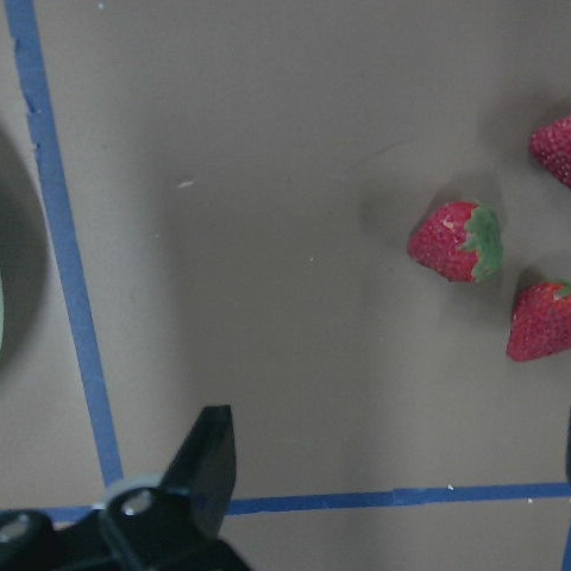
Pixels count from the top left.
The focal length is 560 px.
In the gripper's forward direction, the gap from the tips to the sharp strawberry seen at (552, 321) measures 6.4 centimeters.
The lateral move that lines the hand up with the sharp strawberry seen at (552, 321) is 6.3 centimeters to the right.
